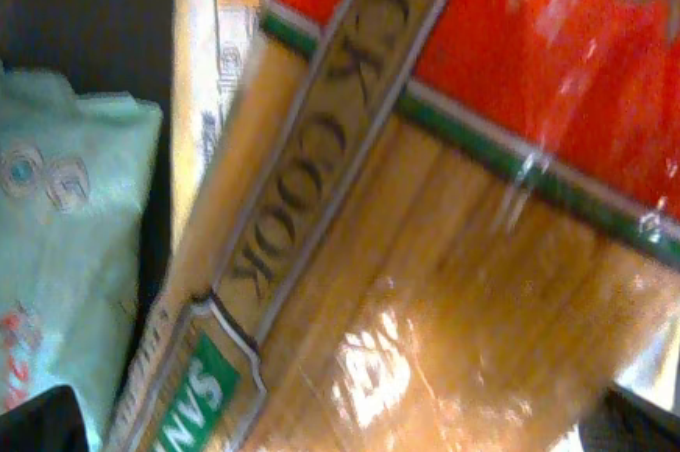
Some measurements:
If the image is cropped to the columns between its left edge and the long spaghetti packet at pixel (459, 262)'s center, is the pale teal packet at pixel (39, 231)'s center inside the crop?
Yes

A bar sliding in from the right side of the image would reach which one last, the long spaghetti packet at pixel (459, 262) or the pale teal packet at pixel (39, 231)?
The pale teal packet

Would the lens need a shorter focus distance for the long spaghetti packet at pixel (459, 262) than for the pale teal packet at pixel (39, 231)?
Yes

